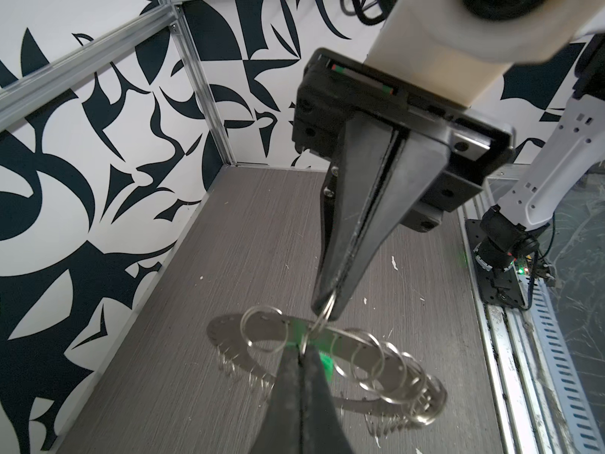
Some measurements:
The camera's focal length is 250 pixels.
Is the surface at x=469, y=352 nearer the camera than the surface at x=480, y=137, or is it the reverse?
A: the surface at x=480, y=137
B: the surface at x=469, y=352
Answer:
A
how far is the surface at x=139, y=299 from the surface at x=180, y=404 in real life
A: 386 millimetres
B: 271 millimetres
C: 133 millimetres
D: 190 millimetres
Answer:
B
Is the surface at x=275, y=102 nearer the camera than the surface at x=139, y=299 is?
A: Yes
B: No
Answer:
B
